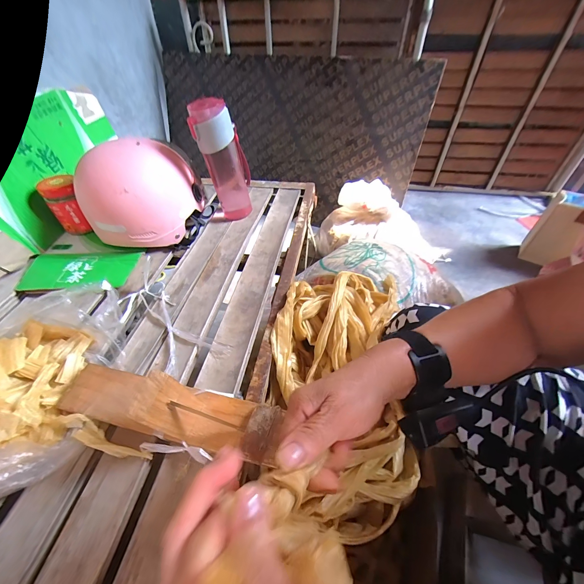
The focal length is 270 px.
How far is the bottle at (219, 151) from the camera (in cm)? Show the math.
Edge pixels: (199, 98), (246, 217)
Physical size ≈ 26.1 cm
Apparent size = √((246 - 199)² + (217 - 98)²) = 128 px
Depth = focal length × physical size / apparent size = 270 × 26.1 / 128 = 55.1 cm
